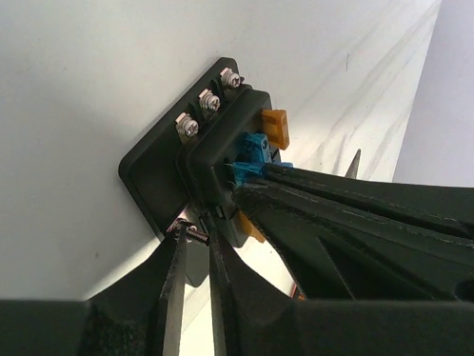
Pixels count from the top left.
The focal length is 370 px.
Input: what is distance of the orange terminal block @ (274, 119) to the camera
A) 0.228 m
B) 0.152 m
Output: B)
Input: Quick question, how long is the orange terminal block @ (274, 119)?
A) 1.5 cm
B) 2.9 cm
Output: A)
